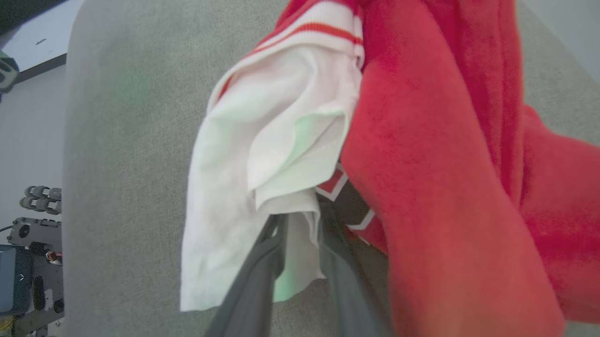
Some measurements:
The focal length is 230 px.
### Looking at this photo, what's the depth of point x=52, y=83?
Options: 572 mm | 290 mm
572 mm

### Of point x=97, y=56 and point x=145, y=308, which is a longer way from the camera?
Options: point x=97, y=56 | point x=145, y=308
point x=97, y=56

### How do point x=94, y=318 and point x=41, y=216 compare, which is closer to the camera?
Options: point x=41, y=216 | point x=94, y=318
point x=94, y=318

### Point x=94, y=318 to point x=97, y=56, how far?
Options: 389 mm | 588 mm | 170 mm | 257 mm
257 mm

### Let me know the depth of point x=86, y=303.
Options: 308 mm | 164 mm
164 mm

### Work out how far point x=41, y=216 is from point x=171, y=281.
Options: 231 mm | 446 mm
446 mm

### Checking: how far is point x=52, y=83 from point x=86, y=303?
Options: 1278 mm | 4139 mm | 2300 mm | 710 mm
710 mm

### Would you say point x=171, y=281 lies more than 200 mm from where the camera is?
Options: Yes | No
No

